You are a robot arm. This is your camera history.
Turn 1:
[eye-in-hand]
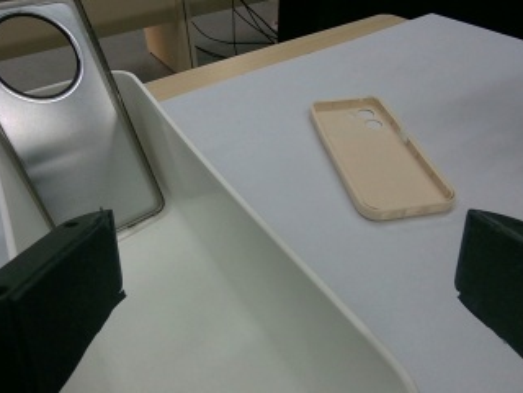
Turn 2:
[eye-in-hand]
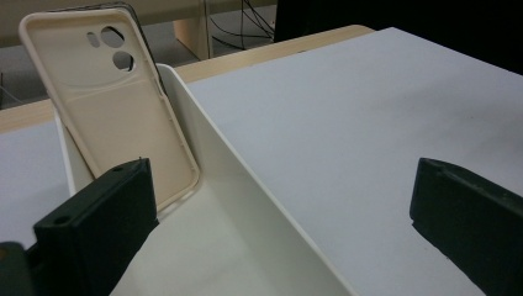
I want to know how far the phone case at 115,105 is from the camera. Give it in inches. 8.8
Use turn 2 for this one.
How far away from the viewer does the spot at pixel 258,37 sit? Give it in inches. 84.8
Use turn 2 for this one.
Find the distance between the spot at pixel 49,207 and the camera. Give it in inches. 9.6
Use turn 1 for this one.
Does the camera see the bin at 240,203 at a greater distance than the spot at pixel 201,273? No.
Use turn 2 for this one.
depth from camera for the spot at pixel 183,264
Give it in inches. 8.3
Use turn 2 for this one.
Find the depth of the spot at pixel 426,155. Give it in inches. 12.6
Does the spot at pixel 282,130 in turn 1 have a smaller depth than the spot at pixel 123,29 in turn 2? No.
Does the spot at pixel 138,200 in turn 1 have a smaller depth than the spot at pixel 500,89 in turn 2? Yes.
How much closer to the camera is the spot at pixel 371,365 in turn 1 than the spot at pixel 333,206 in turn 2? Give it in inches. 5.5
